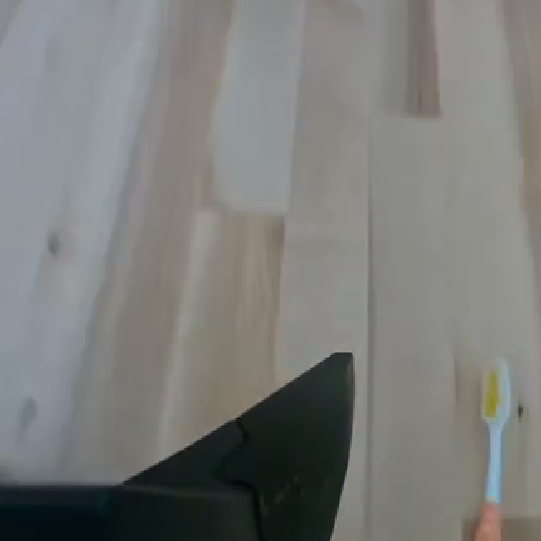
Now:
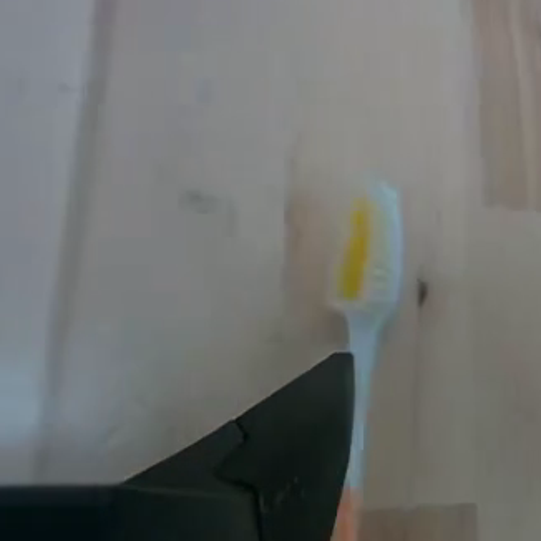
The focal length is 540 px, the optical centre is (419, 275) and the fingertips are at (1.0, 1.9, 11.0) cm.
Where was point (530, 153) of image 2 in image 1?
out of view
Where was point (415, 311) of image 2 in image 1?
[517, 421]
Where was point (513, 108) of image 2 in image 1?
out of view
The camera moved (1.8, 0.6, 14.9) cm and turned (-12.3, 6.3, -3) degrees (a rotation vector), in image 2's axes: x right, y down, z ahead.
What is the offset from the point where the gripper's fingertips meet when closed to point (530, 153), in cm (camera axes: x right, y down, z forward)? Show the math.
Same point in image 1: out of view, so can't triangulate
Estimated depth ≈ 15.6 cm
Right of the camera = (x − centre x) × depth / focal length = (530 − 419) × 15.6 / 540 = 3.2 cm
Down from the camera = (y − centre y) × depth / focal length = (153 − 275) × 15.6 / 540 = -3.5 cm
From the fingertips = (right, down, depth) − fingertips = (3.2, -3.5, 15.6) − (1.0, 1.9, 11.0) = (2.2, -5.4, 4.6) cm
Is that point where the fingertips would close? no
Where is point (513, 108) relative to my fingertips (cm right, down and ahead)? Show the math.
Same point in image 1: out of view, so can't triangulate
Estimated depth ≈ 15.7 cm
Right of the camera = (x − centre x) × depth / focal length = (513 − 419) × 15.7 / 540 = 2.7 cm
Down from the camera = (y − centre y) × depth / focal length = (108 − 275) × 15.7 / 540 = -4.9 cm
From the fingertips = (right, down, depth) − fingertips = (2.7, -4.9, 15.7) − (1.0, 1.9, 11.0) = (1.7, -6.8, 4.7) cm
Is that point where the fingertips would close? no
